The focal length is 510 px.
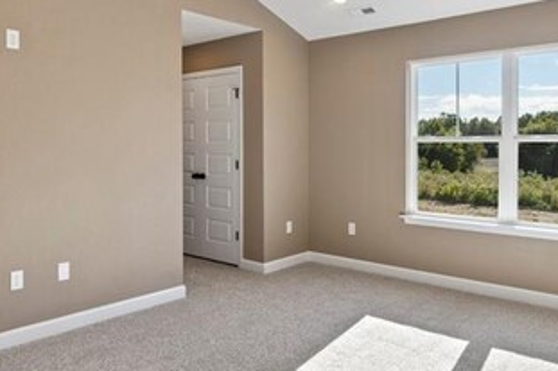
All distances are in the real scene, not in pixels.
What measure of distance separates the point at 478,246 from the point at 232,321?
7.40ft

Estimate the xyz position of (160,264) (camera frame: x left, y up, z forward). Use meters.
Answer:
(0.97, -0.64, 4.30)

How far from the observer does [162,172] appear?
14.0 feet

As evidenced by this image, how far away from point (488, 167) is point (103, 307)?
3.41m

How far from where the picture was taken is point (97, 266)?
3.89m

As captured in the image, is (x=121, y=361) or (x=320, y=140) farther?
(x=320, y=140)

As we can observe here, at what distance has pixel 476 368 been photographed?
10.0 ft

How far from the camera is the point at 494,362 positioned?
3126 millimetres

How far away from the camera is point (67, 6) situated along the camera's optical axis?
11.8ft

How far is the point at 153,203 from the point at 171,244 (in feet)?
1.33

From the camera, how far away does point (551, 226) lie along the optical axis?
4.17 metres

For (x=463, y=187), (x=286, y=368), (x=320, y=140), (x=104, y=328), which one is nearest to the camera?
(x=286, y=368)

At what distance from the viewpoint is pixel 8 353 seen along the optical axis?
132 inches

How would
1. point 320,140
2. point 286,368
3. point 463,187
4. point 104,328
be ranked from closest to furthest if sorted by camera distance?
point 286,368 → point 104,328 → point 463,187 → point 320,140

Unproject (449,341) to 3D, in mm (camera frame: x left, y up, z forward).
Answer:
(-1159, -1045, 3466)

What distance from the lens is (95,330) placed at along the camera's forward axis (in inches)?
147

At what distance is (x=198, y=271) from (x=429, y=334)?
2529 mm

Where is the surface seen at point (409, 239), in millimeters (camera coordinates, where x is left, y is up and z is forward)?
(-1284, -511, 4937)

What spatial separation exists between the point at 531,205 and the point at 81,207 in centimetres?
363

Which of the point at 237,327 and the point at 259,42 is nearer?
the point at 237,327

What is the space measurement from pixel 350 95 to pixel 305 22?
896 mm

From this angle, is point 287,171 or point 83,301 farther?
point 287,171

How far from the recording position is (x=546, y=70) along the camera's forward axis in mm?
4079
